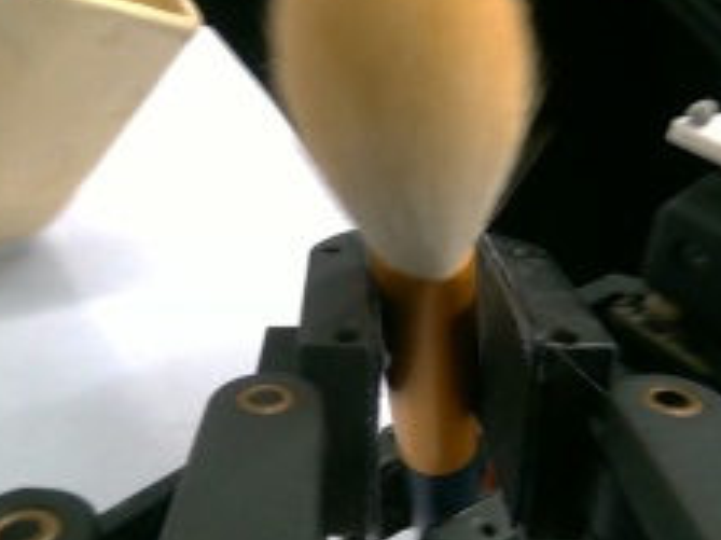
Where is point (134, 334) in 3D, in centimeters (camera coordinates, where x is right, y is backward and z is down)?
(-9.1, -28.1, 2.6)

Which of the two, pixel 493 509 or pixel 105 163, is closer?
pixel 493 509

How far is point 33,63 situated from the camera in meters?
0.191

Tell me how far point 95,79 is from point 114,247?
0.362 feet

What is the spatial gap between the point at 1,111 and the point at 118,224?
126 millimetres

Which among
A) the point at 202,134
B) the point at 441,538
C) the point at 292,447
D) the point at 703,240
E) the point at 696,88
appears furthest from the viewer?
the point at 696,88

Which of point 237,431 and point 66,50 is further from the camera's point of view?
point 66,50

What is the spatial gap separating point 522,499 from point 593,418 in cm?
1.4

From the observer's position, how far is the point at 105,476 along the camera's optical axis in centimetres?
22.6

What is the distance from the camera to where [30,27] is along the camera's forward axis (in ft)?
0.599

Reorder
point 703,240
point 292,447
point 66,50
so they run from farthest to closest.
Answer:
point 66,50 → point 703,240 → point 292,447

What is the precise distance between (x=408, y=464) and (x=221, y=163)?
1.140 ft

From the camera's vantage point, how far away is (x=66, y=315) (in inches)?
10.28

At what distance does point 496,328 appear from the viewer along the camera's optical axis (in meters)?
0.092

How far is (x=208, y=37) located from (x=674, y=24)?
2.680 feet

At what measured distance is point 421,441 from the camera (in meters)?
0.105

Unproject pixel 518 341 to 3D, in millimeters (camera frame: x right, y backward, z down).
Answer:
(19, -83, 8)

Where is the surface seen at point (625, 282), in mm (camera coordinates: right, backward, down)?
(78, -208, 4)

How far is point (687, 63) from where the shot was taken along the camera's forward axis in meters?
1.085

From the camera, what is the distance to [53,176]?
0.241m

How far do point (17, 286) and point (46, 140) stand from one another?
2.50 inches

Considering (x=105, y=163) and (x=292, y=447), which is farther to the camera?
(x=105, y=163)

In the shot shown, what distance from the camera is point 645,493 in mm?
65
